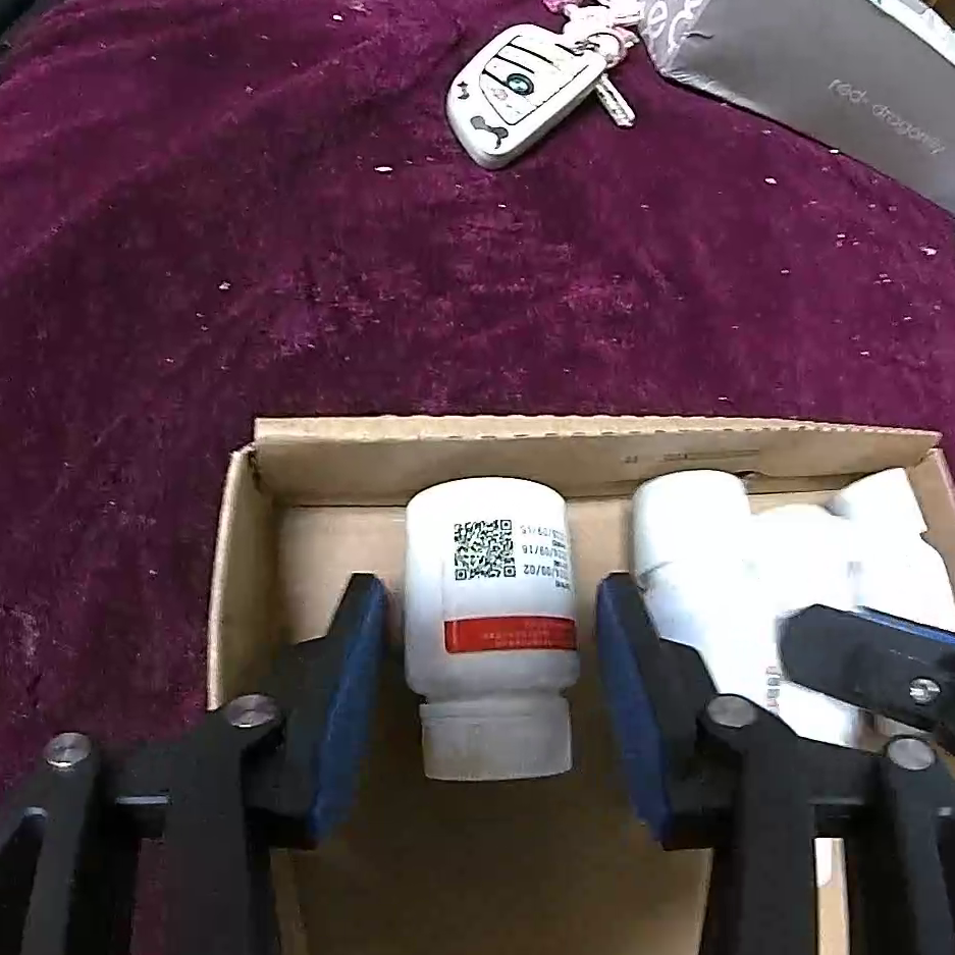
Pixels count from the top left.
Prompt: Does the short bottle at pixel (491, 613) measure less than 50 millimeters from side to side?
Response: yes

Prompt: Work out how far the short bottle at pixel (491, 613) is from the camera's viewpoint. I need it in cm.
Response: 10.5 centimeters

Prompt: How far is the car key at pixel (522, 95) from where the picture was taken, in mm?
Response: 203 millimeters

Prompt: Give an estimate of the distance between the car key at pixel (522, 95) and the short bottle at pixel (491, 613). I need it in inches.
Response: 7.2 inches

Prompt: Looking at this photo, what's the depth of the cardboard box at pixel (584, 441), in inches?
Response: 4.9 inches

